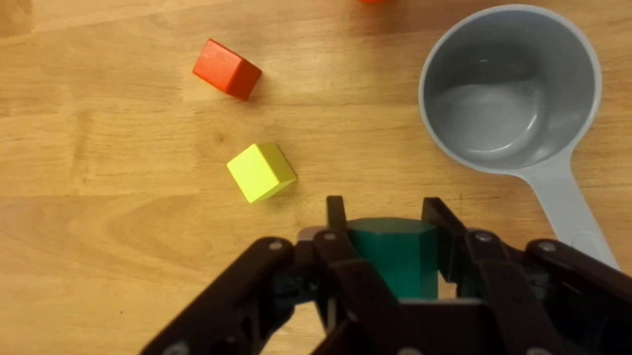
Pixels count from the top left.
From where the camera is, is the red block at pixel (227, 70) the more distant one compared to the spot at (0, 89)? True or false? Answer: False.
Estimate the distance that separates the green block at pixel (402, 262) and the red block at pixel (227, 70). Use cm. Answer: 18.6 cm.
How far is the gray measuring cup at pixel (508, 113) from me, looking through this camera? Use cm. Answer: 23.9 cm.
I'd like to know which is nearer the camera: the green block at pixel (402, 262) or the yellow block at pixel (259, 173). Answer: The green block.
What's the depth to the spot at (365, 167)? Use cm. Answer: 26.5 cm.
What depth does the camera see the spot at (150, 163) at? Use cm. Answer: 31.1 cm.
